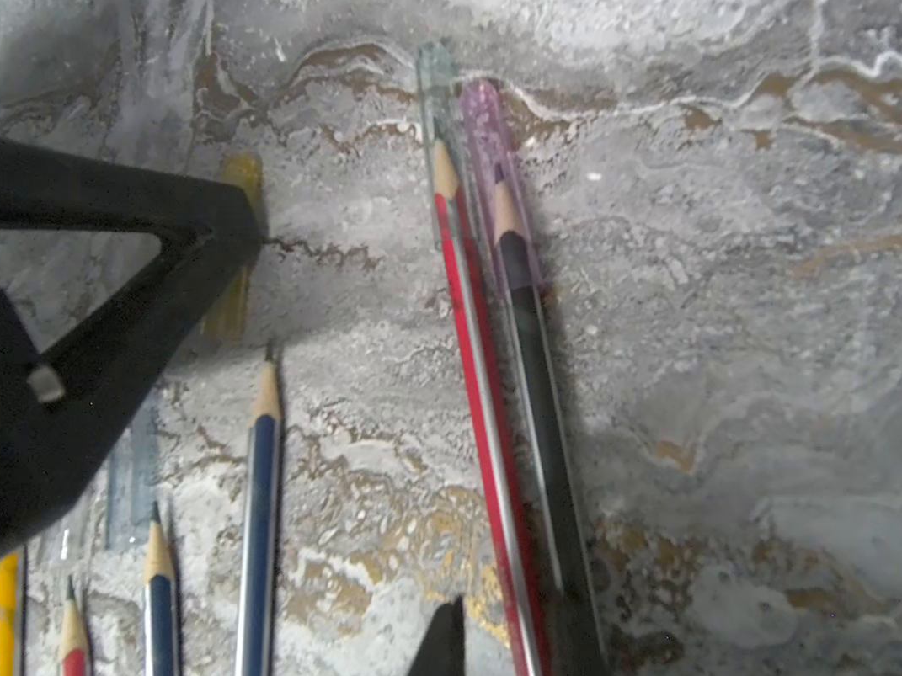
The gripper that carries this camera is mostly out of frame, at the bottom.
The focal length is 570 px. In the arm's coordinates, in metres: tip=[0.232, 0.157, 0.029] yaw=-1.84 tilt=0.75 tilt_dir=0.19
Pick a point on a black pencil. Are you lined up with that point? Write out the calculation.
Black pencil: pixel (541, 391)
Going straight down, the gripper lands at: (549, 612)
Gap right in the image ~ -0.002 m
Gap up in the image ~ 0.040 m
Image right, in the arm's axes = (cos(yaw), sin(yaw)) = (cos(-1.84), sin(-1.84)) = (-0.266, -0.964)
Image up, in the arm's axes = (-sin(yaw), cos(yaw)) = (0.964, -0.266)
Move = gap right * image right + gap up * image up = -0.002 * (-0.266, -0.964) + 0.040 * (0.964, -0.266) = (0.039, -0.009) m
New position = tip + move = (0.232, 0.157) + (0.039, -0.009) = (0.271, 0.148) m
Distance to move = sqrt(0.039**2 + (-0.009)**2) = 0.040 m
Lined up (within 0.02 m)? 0.040 >= 0.02, so no
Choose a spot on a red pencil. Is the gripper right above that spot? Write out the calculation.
Red pencil: pixel (493, 433)
Going straight down, the gripper lands at: (549, 612)
Gap right in the image ~ -0.012 m
Gap up in the image ~ 0.032 m
Image right, in the arm's axes = (cos(yaw), sin(yaw)) = (cos(-1.84), sin(-1.84)) = (-0.266, -0.964)
Image up, in the arm's axes = (-sin(yaw), cos(yaw)) = (0.964, -0.266)
Move = gap right * image right + gap up * image up = -0.012 * (-0.266, -0.964) + 0.032 * (0.964, -0.266) = (0.034, 0.003) m
New position = tip + move = (0.232, 0.157) + (0.034, 0.003) = (0.266, 0.160) m
Distance to move = sqrt(0.034**2 + 0.003**2) = 0.034 m
Lined up (within 0.02 m)? 0.034 >= 0.02, so no
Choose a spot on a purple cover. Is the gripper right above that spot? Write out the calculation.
Purple cover: pixel (488, 119)
Going straight down, the gripper lands at: (549, 612)
Gap right in the image ~ -0.014 m
Gap up in the image ~ 0.098 m
Image right, in the arm's axes = (cos(yaw), sin(yaw)) = (cos(-1.84), sin(-1.84)) = (-0.266, -0.964)
Image up, in the arm's axes = (-sin(yaw), cos(yaw)) = (0.964, -0.266)
Move = gap right * image right + gap up * image up = -0.014 * (-0.266, -0.964) + 0.098 * (0.964, -0.266) = (0.098, -0.013) m
New position = tip + move = (0.232, 0.157) + (0.098, -0.013) = (0.330, 0.144) m
Distance to move = sqrt(0.098**2 + (-0.013)**2) = 0.099 m
Lined up (within 0.02 m)? 0.099 >= 0.02, so no
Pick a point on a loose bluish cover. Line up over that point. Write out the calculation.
Loose bluish cover: pixel (134, 465)
Going straight down, the gripper lands at: (549, 612)
Gap right in the image ~ -0.128 m
Gap up in the image ~ 0.023 m
Image right, in the arm's axes = (cos(yaw), sin(yaw)) = (cos(-1.84), sin(-1.84)) = (-0.266, -0.964)
Image up, in the arm's axes = (-sin(yaw), cos(yaw)) = (0.964, -0.266)
Move = gap right * image right + gap up * image up = -0.128 * (-0.266, -0.964) + 0.023 * (0.964, -0.266) = (0.056, 0.117) m
New position = tip + move = (0.232, 0.157) + (0.056, 0.117) = (0.288, 0.274) m
Distance to move = sqrt(0.056**2 + 0.117**2) = 0.130 m
Lined up already (within 0.02 m)? 0.130 >= 0.02, so no
